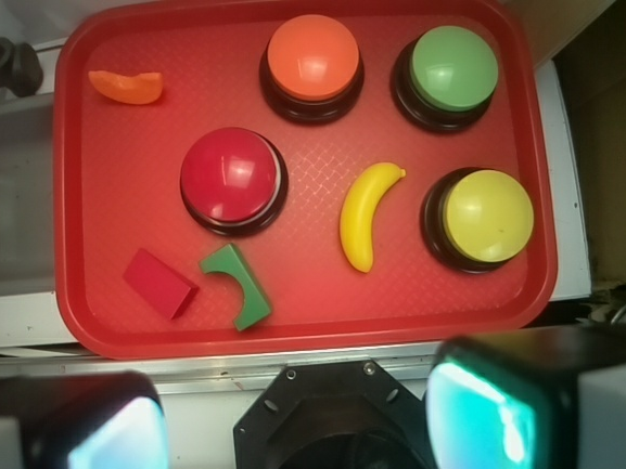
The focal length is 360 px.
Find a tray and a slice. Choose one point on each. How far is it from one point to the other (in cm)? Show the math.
Tray: pixel (297, 320), depth ≈ 29.4 cm
Slice: pixel (127, 85), depth ≈ 28.5 cm
Offset across the image ≈ 24.0 cm
Depth offset = 29.4 - 28.5 = 0.9 cm
Total distance = √(offset across the image² + depth offset²) = √(24.0² + 0.9²) = 24.0 cm
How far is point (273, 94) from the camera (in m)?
0.283
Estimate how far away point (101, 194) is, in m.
0.299
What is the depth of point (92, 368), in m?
0.298
